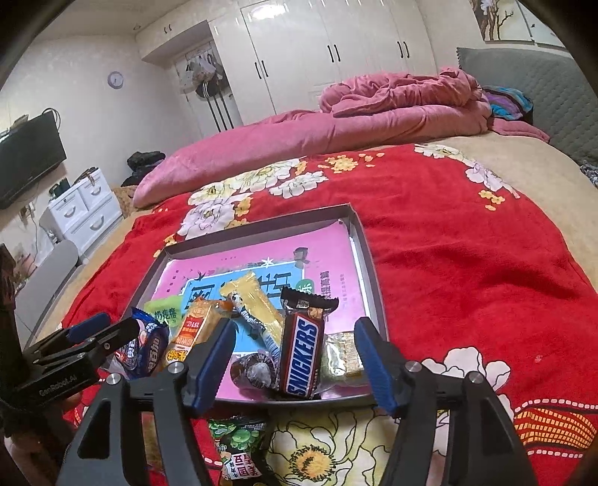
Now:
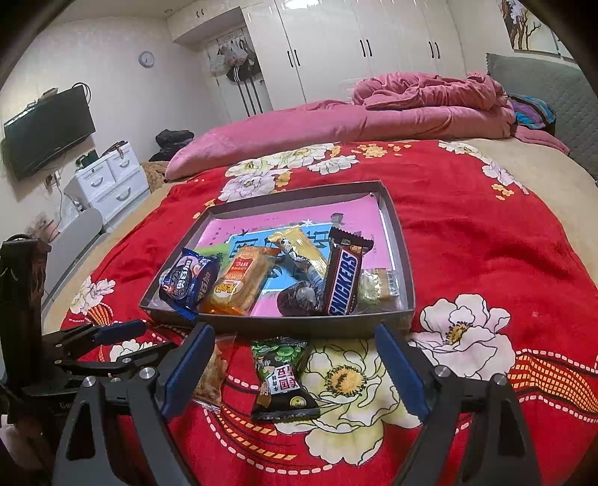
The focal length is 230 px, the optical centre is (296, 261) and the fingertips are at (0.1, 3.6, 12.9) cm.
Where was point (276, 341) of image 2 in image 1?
[232, 420]
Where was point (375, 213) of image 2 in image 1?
[344, 245]
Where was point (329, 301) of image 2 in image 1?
[285, 379]
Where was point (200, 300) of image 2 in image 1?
[152, 370]
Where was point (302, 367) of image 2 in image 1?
[265, 446]
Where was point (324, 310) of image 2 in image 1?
[281, 390]
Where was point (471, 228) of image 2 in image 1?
[461, 253]
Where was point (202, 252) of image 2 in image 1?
[156, 306]
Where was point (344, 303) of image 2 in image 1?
[305, 380]
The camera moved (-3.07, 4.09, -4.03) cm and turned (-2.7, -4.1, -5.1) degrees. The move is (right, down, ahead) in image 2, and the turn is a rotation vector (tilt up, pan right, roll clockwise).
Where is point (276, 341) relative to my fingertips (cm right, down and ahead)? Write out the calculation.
In image 1: (232, 420)
Lens distortion: too large to triangulate
Depth ≈ 18.5 cm
Right of the camera ≈ -1.7 cm
Down from the camera ≈ 6.7 cm
Offset = (right, down, depth) - fingertips = (-1.7, 6.7, 18.5) - (0.1, 3.6, 12.9) = (-1.8, 3.1, 5.6) cm
If I closed now, would that point be between the fingertips? no
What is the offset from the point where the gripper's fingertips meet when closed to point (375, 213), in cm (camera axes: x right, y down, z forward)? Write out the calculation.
In image 1: (344, 245)
Lens distortion: too large to triangulate
Depth ≈ 29.7 cm
Right of the camera ≈ 10.7 cm
Down from the camera ≈ -6.6 cm
Offset = (right, down, depth) - fingertips = (10.7, -6.6, 29.7) - (0.1, 3.6, 12.9) = (10.6, -10.2, 16.8) cm
If I closed now, would that point be between the fingertips? no
